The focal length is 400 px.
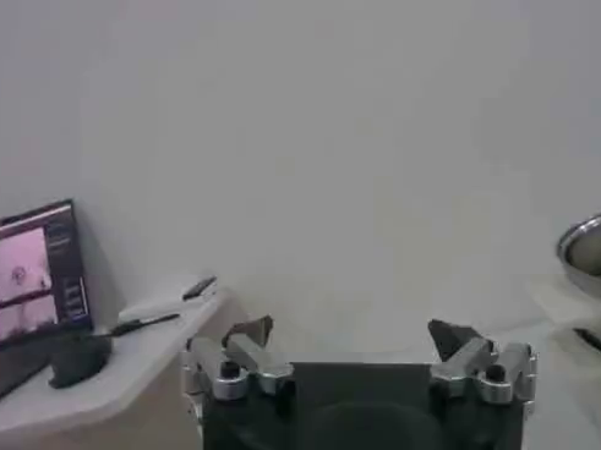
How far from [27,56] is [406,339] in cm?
88.5

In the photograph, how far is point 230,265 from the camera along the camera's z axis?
0.788 meters

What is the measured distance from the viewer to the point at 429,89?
2.146 ft

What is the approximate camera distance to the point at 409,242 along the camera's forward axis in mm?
709

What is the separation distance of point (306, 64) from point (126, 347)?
0.535m

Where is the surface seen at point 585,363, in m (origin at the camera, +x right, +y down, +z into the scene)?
(0.266, 0.130, 0.353)

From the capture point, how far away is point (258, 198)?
75.2cm

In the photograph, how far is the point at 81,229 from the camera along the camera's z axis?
83.4 cm

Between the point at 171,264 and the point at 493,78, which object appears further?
the point at 171,264

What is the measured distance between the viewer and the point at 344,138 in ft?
2.292

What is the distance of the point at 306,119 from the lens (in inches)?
27.79

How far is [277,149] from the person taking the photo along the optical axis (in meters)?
0.727

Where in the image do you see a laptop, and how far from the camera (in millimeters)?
[4,287], 814 millimeters

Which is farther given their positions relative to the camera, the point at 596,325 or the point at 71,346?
the point at 71,346

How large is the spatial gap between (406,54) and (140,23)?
47.2 centimetres

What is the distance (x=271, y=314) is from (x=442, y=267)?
0.337 metres

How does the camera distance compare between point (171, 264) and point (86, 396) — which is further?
point (171, 264)

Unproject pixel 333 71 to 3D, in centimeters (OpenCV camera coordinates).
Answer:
(5.7, -26.0, 68.1)
